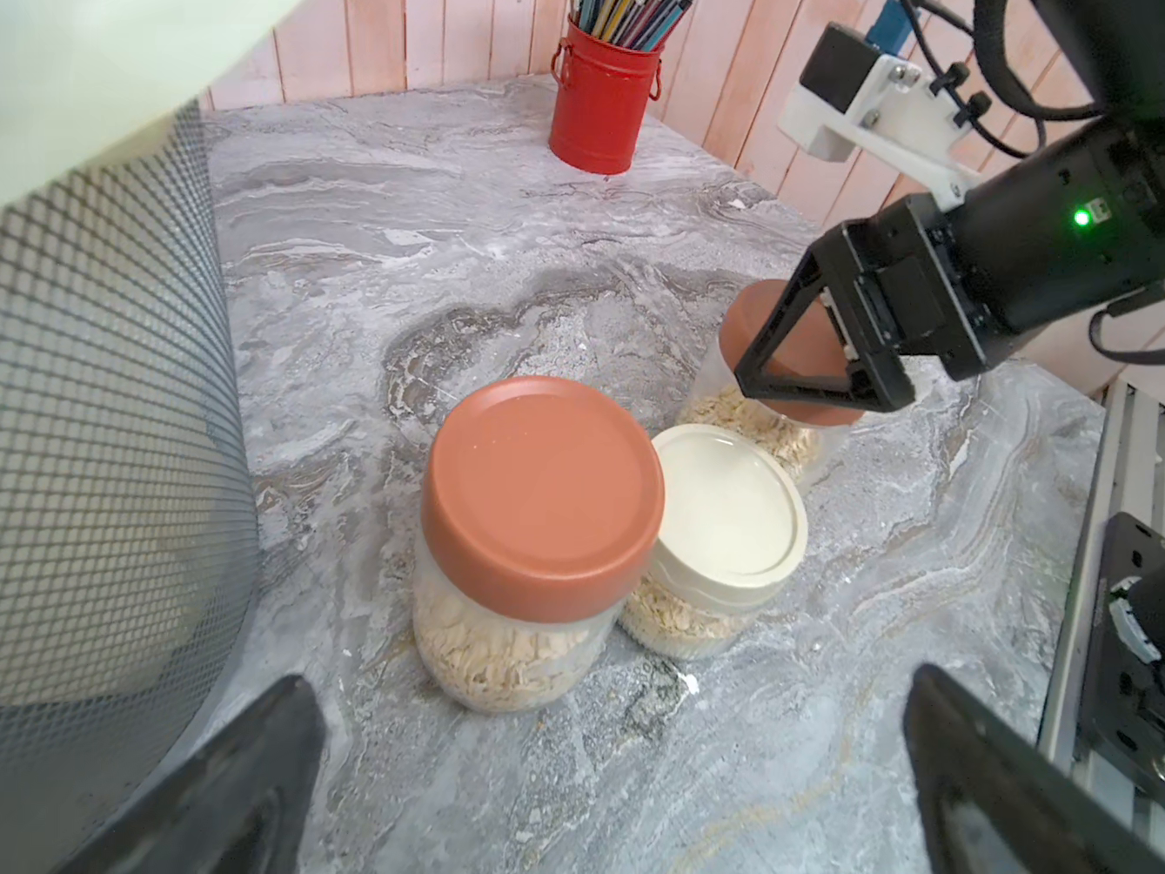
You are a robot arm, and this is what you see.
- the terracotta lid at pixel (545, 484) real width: 75 mm
